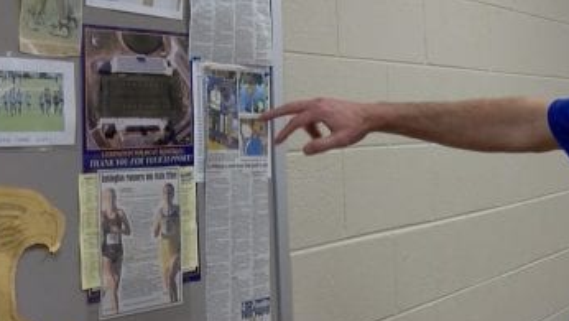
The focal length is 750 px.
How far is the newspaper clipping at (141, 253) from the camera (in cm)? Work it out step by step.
Edges: (139, 169), (141, 312)
True size ≈ 23.4 cm
Size in the image = √((141 − 139)² + (312 − 169)²) = 143 px
Distance from the camera = focal length × true size / size in the image = 750 × 23.4 / 143 = 122.7 cm
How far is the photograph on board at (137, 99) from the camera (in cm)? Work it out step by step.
Edges: (135, 28), (135, 168)
True size ≈ 23.1 cm
Size in the image = 168 − 28 = 140 px
Distance from the camera = focal length × true size / size in the image = 750 × 23.1 / 140 = 123.8 cm
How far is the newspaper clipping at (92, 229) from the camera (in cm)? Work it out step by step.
Edges: (89, 173), (89, 292)
True size ≈ 18.5 cm
Size in the image = 292 − 173 = 119 px
Distance from the camera = focal length × true size / size in the image = 750 × 18.5 / 119 = 116.6 cm
